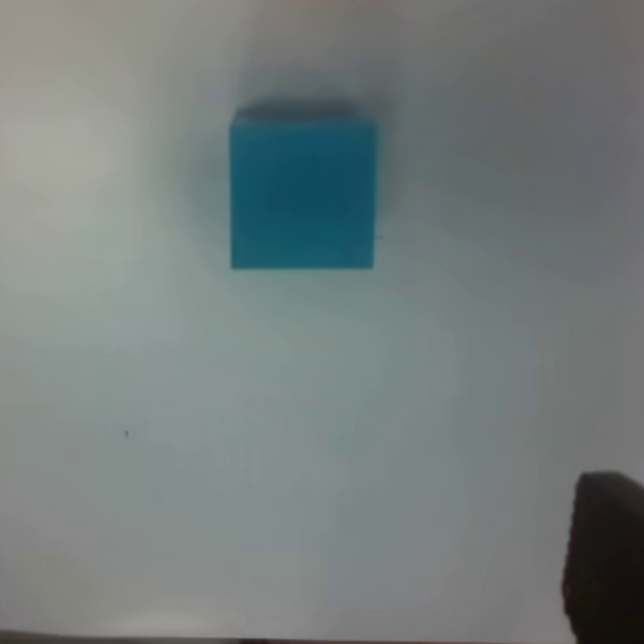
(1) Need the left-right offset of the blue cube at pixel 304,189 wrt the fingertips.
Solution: right by 1.5 centimeters
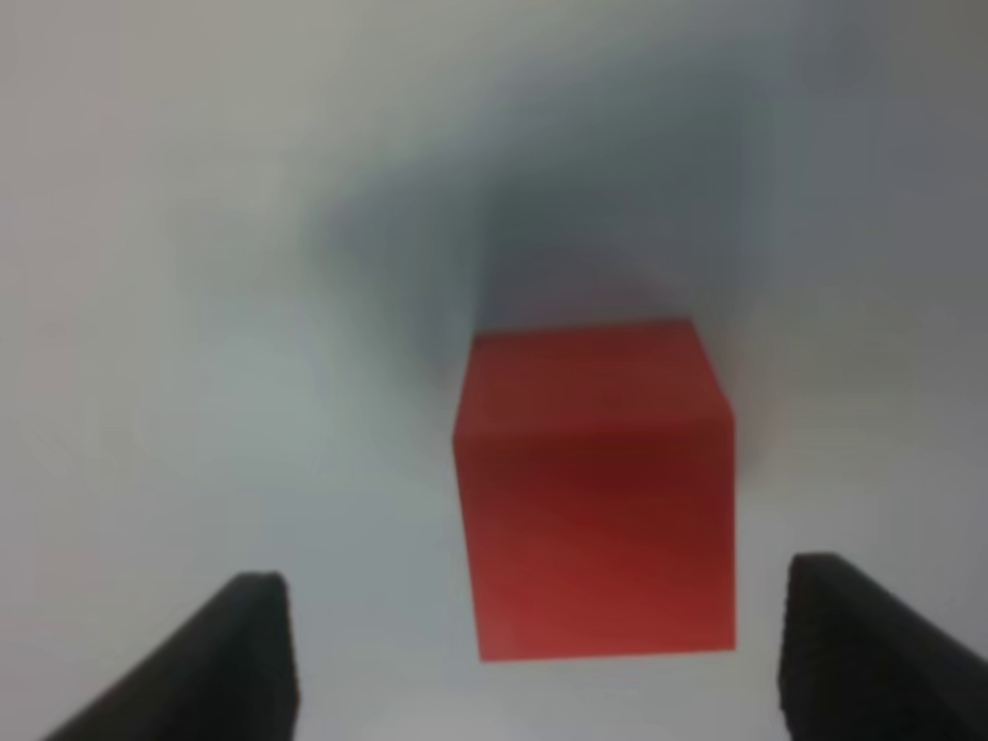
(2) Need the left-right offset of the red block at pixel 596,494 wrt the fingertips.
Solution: right by 1.0 centimeters
